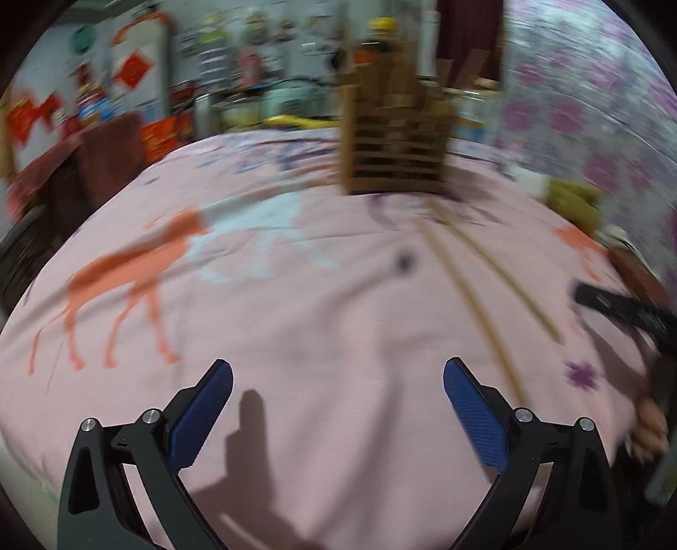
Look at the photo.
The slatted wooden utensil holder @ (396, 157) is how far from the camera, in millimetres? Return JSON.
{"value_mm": 282}
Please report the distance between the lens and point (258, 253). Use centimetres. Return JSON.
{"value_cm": 20.6}
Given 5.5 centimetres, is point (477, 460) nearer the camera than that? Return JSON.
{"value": false}
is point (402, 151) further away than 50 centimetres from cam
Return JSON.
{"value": false}
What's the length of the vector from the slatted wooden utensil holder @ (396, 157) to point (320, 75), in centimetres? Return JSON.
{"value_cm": 236.8}
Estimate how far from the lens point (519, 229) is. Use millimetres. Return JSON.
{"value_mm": 272}
